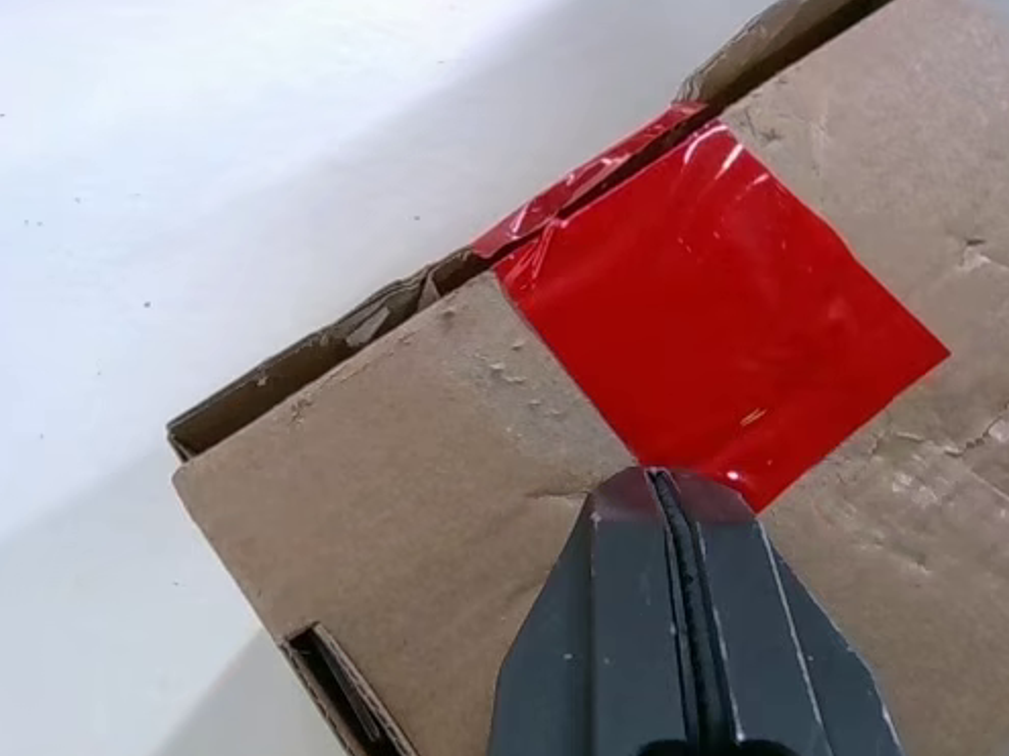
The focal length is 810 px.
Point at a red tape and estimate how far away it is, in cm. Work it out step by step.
Pixel: (722, 310)
Endpoints: (615, 190), (830, 451)
Size in pixels = √((830 − 615)² + (451 − 190)²) = 338 px
True size ≈ 5.1 cm
Distance = focal length × true size / size in pixels = 810 × 5.1 / 338 = 12.2 cm
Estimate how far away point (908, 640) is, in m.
0.10
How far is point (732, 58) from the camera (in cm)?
13.8
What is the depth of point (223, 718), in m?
0.12
